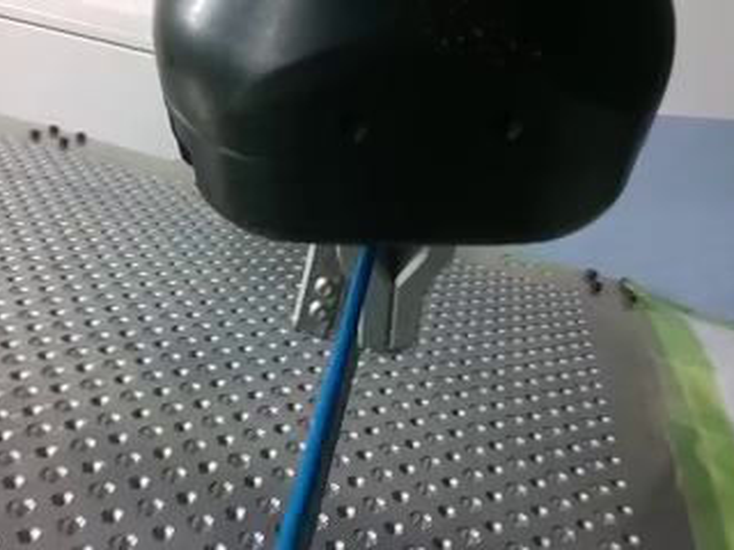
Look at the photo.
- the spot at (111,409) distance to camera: 12 inches.
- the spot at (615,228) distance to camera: 31 inches.
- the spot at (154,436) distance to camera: 12 inches.
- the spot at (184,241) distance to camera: 20 inches.
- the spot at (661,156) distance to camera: 37 inches.
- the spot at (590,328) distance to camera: 21 inches.
